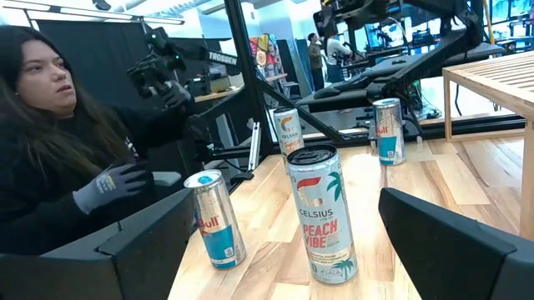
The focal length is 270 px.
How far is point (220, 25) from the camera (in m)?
4.974
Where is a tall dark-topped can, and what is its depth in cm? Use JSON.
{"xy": [314, 162], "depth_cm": 27.1}
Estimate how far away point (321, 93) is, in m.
1.258
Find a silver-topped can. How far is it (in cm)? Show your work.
Pixel: (215, 217)
Endpoints: (201, 172), (231, 267)
Span in pixels = sqrt((231 - 201)**2 + (267 - 172)**2) = 100 px
Actual span ~ 14.3 cm
Depth = focal length * actual span / span in pixels = 270 * 14.3 / 100 = 38.6 cm
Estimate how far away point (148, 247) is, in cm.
7.2
